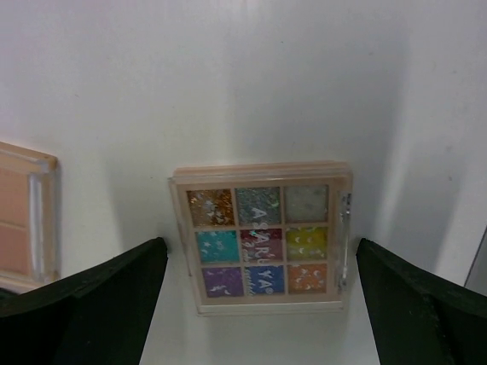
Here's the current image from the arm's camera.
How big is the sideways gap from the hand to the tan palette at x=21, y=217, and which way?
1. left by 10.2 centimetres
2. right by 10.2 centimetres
1.
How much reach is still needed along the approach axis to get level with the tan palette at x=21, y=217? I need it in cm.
0.6 centimetres
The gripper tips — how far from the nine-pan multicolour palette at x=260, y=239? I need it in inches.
0.2 inches
